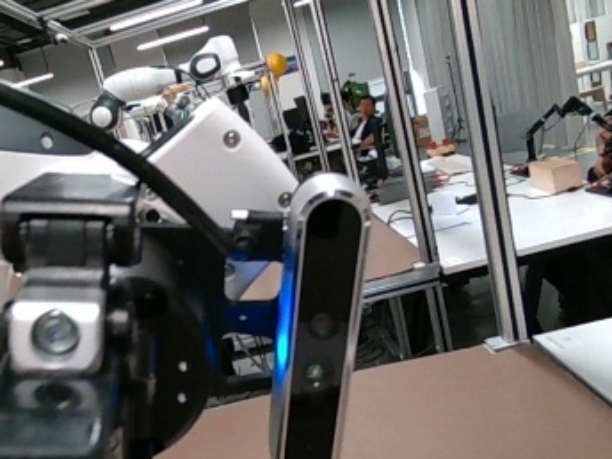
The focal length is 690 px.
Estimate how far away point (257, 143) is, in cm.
24.0
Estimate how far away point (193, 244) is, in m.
0.218
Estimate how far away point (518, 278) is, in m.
1.257
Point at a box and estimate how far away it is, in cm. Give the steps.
Position in the image: (555, 173)
Edges: (530, 180), (581, 170)
Apparent span = √((581 − 530)² + (180 − 170)²) = 52 px
True span ≈ 18.3 cm
Distance = focal length × true span / apparent span = 690 × 18.3 / 52 = 242.8 cm
